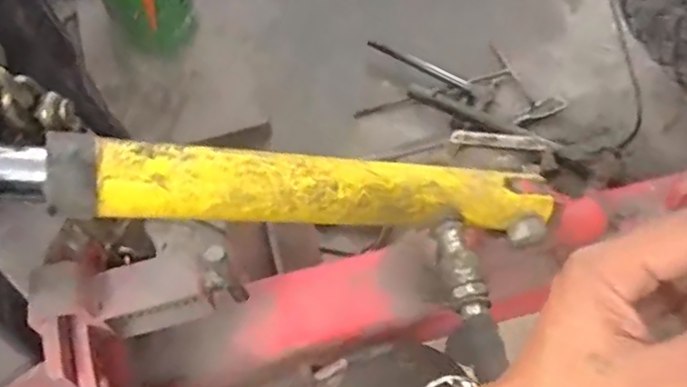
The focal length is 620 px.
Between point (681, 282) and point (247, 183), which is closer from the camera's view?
point (681, 282)

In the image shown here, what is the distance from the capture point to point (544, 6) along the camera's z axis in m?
1.23

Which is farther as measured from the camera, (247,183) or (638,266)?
(247,183)

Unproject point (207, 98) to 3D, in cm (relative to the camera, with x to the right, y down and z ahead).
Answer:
(-24.6, -16.9, 111.2)

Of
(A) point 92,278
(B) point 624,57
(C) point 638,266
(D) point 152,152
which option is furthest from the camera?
(B) point 624,57

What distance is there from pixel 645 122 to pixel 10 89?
39.16 inches

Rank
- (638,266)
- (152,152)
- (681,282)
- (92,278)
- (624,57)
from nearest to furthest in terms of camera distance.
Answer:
(638,266), (681,282), (152,152), (92,278), (624,57)

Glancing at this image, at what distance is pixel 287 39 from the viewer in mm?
1168

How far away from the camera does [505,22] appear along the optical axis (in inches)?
47.22

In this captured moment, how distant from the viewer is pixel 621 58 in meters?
1.14

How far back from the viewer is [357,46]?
1.15 metres

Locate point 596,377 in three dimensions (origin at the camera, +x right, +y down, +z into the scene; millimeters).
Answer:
(98, 72, 241)

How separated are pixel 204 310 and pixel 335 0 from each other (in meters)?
0.78

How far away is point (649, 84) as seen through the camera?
3.545 feet

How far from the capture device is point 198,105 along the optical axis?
3.624ft

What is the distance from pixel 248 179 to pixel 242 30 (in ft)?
2.59

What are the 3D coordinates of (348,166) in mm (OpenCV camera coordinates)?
(4, -21, 503)

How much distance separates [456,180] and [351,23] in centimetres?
69.7

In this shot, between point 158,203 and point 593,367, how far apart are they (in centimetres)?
30.6

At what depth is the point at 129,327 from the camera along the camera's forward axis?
1.895ft

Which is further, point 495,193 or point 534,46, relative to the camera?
point 534,46

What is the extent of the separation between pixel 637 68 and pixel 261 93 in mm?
666

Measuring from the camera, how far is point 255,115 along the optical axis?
110.0 centimetres
